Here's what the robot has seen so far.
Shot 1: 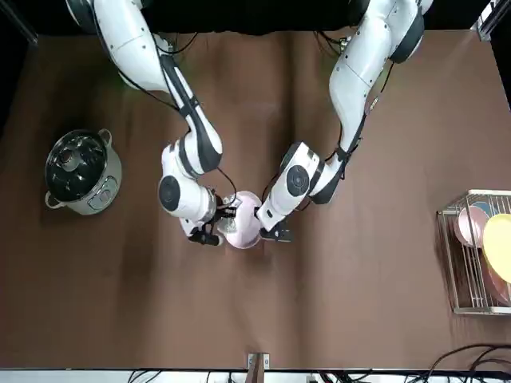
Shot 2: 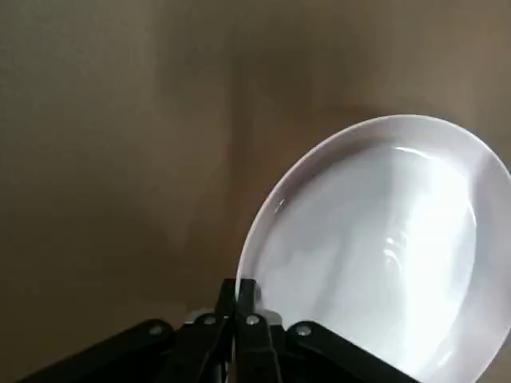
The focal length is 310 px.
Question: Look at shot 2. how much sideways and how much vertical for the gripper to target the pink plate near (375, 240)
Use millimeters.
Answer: 75 to the right, 23 up

